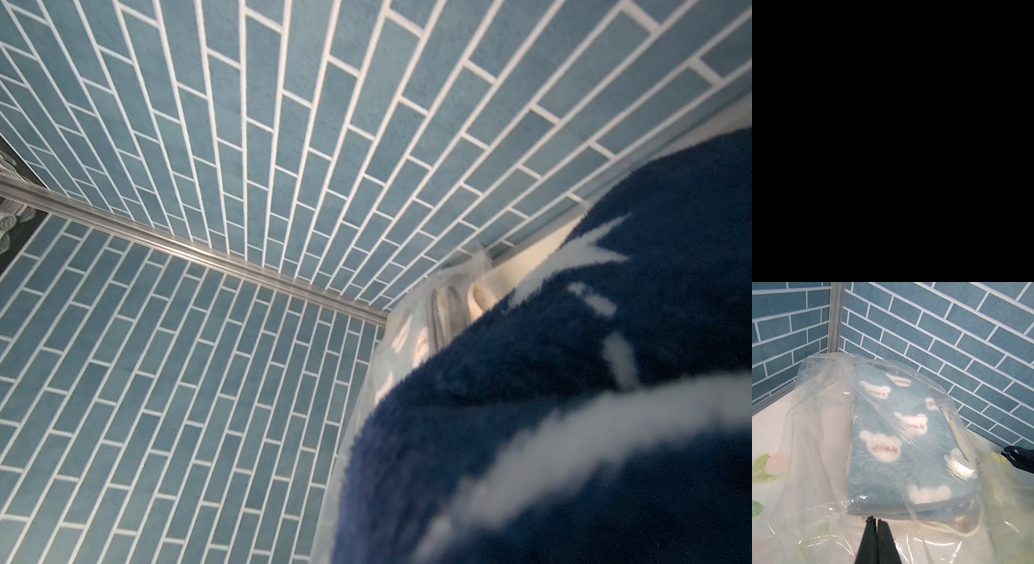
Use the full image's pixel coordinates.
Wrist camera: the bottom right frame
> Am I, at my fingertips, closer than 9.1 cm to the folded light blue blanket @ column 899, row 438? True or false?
False
